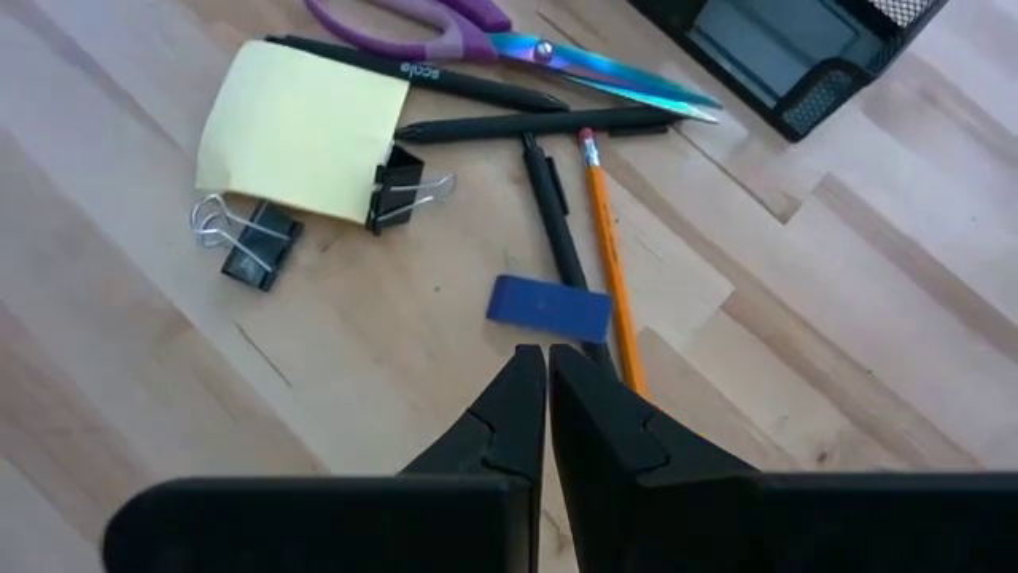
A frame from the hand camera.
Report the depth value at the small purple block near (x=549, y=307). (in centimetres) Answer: About 21.5 centimetres from the camera.
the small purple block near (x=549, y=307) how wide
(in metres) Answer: Around 0.021 metres, I'd say.
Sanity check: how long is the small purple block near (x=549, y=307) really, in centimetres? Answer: About 5.1 centimetres, I think.
